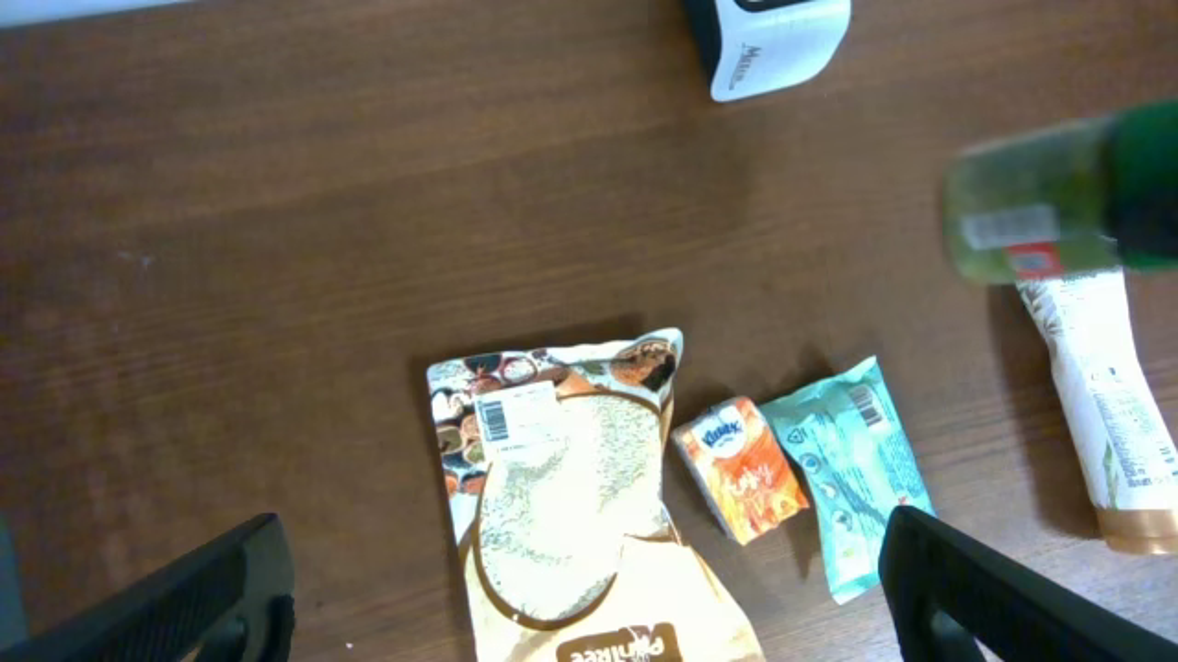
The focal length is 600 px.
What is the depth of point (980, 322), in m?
0.411
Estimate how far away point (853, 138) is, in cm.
42.5
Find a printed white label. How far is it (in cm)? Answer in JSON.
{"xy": [518, 410], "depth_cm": 35.7}
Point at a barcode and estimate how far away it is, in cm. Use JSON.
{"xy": [860, 394], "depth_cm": 36.2}
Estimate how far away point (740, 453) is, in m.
0.350
